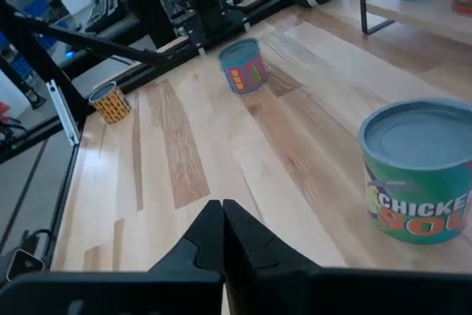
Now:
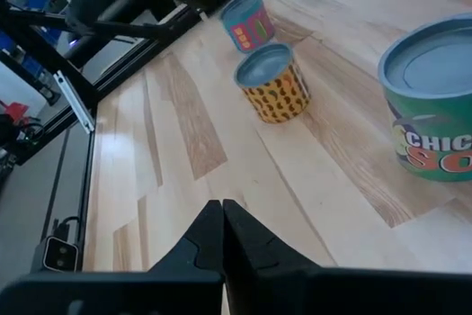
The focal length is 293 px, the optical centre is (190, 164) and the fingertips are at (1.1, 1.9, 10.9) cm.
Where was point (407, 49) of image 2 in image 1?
[386, 118]
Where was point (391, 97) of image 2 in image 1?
[368, 159]
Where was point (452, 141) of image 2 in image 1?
[418, 207]
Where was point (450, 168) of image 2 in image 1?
[414, 231]
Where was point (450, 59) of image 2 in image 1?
[421, 135]
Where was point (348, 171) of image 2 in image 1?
[323, 221]
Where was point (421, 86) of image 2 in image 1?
[395, 155]
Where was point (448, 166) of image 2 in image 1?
[412, 228]
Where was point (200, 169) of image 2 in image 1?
[182, 199]
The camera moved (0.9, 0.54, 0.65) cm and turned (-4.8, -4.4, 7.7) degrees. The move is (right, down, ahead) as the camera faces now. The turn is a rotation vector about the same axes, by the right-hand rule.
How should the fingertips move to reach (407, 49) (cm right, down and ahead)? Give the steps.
Same point in image 1: (386, 118)
Lens distortion: small, but the parallax is too slight for a reliable depth
Depth ≈ 18.3 cm
Right of the camera ≈ 13.8 cm
Down from the camera ≈ -7.3 cm
From the fingertips = (right, down, depth) - fingertips = (13.8, -7.3, 18.3) - (1.1, 1.9, 10.9) = (12.7, -9.2, 7.4) cm
Between the fingers? no
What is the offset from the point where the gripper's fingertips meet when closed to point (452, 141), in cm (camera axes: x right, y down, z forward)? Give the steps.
Same point in image 1: (418, 207)
Lens distortion: small
Corrected for the turn = (418, 207) rotated by (4.8, 4.4, -7.7) degrees = (458, 150)
Parallax in y = 150 - 141 = 9 px, too small to triangulate
Depth ≈ 16.7 cm
Right of the camera ≈ 15.2 cm
Down from the camera ≈ -1.3 cm
From the fingertips = (right, down, depth) - fingertips = (15.2, -1.3, 16.7) - (1.1, 1.9, 10.9) = (14.1, -3.2, 5.8) cm
Between the fingers? no
